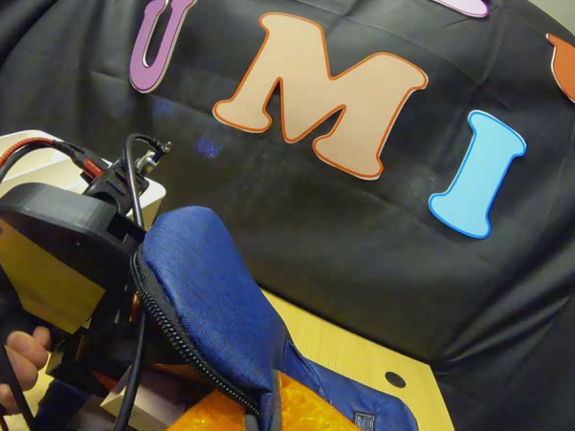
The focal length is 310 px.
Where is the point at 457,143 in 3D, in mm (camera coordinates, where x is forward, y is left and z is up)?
(543, -349, 174)

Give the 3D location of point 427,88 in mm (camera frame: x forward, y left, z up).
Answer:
(519, -281, 295)

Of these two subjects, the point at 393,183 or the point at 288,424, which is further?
the point at 393,183

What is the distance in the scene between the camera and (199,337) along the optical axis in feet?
0.312

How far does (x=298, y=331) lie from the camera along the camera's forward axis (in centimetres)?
54.6

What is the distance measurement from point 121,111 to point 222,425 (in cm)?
76.3

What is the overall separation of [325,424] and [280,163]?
570 millimetres

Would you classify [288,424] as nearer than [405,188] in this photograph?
Yes

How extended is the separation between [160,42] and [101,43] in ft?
0.541

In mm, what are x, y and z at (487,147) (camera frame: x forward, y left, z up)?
(532, -423, 173)

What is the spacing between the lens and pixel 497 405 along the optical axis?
0.515 m

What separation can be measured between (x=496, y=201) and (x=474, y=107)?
0.229 m

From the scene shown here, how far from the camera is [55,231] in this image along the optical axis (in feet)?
0.308

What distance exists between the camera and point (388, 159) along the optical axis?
0.576 meters

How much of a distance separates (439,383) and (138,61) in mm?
1181

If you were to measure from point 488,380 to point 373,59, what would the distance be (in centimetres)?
91.5

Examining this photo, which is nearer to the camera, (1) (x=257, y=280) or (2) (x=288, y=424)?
(2) (x=288, y=424)

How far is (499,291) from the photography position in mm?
569

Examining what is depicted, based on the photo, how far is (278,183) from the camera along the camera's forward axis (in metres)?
0.623

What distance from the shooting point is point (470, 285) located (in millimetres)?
585

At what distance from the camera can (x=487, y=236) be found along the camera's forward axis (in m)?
0.564
